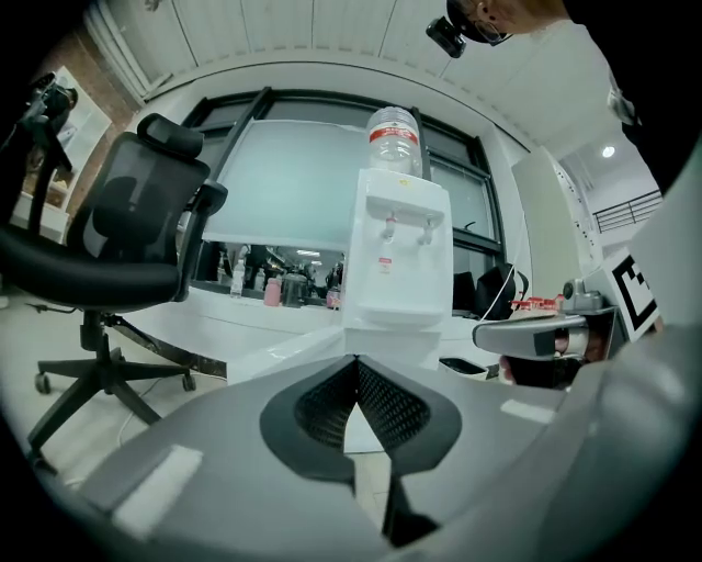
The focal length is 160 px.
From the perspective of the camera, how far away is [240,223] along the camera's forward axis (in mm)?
1016

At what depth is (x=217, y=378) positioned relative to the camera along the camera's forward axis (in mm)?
572

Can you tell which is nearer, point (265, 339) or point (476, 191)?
point (265, 339)

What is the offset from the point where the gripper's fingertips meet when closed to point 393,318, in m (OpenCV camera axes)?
(0.087, 0.043, 0.265)

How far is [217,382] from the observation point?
0.55 meters

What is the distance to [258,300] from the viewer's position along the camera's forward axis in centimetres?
88.7

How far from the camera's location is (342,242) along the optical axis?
1.11m

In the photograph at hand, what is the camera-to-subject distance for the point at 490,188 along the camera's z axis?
1.32 m

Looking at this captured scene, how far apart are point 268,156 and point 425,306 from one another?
60.02 inches

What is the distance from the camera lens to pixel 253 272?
41.93 inches

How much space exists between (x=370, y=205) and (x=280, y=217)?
34.11 inches

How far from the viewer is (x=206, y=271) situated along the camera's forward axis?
1001mm

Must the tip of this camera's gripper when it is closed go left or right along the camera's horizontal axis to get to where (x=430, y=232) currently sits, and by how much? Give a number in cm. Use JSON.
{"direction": "right", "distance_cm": 19.9}

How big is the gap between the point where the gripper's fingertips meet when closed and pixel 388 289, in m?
0.33

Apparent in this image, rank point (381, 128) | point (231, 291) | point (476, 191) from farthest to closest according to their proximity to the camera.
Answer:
point (476, 191)
point (231, 291)
point (381, 128)

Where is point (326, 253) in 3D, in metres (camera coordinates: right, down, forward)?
(-0.177, -0.166, 1.102)

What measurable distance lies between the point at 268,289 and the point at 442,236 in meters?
0.76

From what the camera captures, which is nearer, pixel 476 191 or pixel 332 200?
pixel 332 200

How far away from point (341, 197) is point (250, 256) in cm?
77.6

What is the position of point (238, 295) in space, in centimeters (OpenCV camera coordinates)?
(-64.0, 10.3, 82.3)

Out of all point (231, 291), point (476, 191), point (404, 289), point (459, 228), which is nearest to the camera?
point (404, 289)

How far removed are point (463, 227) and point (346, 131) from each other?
4.458ft

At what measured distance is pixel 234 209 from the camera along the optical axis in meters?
1.01

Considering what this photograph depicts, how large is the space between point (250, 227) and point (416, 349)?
1204 mm

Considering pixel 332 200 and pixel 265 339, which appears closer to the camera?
pixel 265 339

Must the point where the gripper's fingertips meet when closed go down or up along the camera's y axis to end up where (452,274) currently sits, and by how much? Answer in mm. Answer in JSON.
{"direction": "up", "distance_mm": 61}

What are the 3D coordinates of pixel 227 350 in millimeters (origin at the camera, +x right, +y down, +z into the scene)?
(-561, 329, 607)
